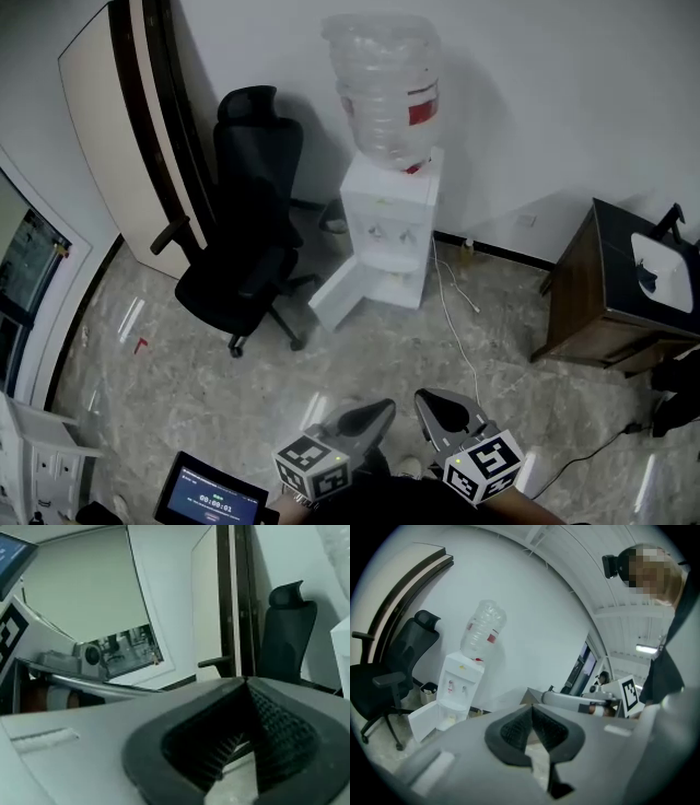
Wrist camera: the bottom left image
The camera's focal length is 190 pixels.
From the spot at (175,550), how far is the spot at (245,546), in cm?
Approximately 138.8 cm.

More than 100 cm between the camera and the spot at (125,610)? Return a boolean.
True

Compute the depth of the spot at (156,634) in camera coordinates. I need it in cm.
Approximately 261.5 cm.

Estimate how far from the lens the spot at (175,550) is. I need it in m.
Approximately 2.335 m.

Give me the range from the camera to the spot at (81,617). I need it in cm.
Approximately 264.8 cm.

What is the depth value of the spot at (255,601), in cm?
Approximately 134.3 cm.

